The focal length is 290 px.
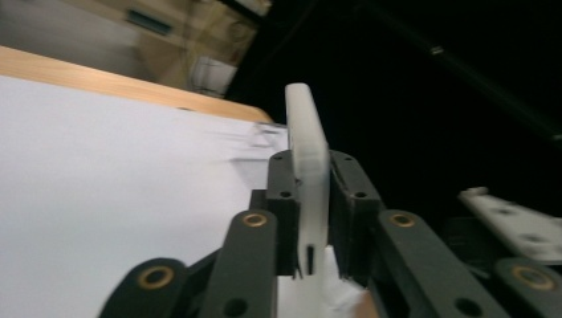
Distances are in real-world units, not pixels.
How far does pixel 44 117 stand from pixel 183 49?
1.39m

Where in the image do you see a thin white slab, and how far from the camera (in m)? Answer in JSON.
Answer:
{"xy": [308, 145], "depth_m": 0.099}

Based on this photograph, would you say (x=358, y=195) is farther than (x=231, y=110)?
No

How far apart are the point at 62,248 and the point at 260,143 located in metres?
0.33

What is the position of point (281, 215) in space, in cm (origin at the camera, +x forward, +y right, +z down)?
(8.0, 0.0, 1.6)

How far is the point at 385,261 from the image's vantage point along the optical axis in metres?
0.07

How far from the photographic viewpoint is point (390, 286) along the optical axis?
70mm

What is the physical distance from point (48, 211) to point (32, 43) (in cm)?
160.5

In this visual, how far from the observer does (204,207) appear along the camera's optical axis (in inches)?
12.83

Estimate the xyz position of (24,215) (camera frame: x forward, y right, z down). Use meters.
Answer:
(0.209, -0.188, 0.041)

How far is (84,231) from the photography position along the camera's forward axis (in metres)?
0.23

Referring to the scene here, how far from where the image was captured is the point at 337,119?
1385mm

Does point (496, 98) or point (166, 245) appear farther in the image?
point (496, 98)

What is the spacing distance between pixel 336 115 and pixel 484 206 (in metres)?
1.23

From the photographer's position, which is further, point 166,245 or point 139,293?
point 166,245

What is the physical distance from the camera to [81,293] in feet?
0.64

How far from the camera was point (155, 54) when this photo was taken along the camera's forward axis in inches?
70.66

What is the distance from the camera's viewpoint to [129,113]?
0.37 m
